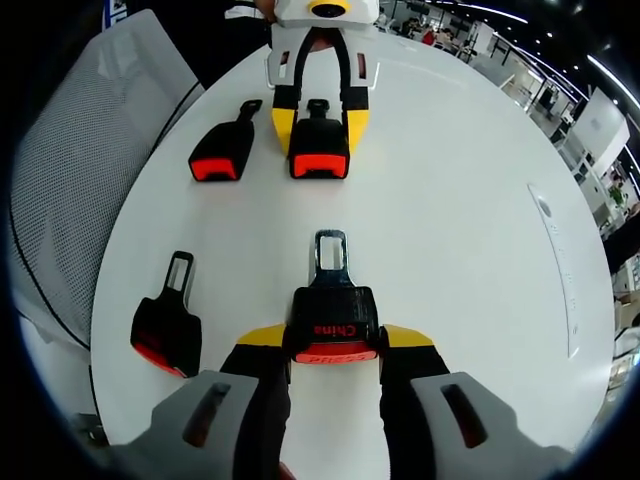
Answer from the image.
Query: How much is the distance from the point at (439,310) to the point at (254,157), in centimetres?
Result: 21.8 cm.
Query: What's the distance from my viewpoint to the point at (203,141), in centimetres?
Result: 16.4 cm.
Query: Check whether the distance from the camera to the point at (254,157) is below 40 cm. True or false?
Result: True.
